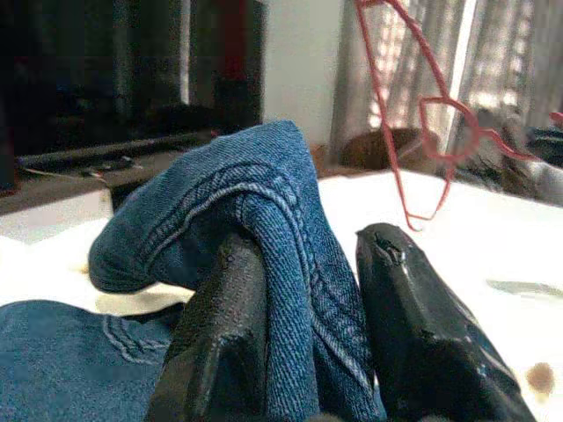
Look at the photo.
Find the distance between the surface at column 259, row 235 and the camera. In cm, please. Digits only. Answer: 7.8
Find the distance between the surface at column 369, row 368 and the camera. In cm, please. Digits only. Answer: 7.5
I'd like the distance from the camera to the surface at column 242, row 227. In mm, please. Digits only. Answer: 83
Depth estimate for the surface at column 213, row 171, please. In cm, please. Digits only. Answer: 9.3
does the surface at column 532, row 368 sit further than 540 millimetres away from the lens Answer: No.
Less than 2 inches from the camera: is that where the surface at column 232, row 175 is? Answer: No.
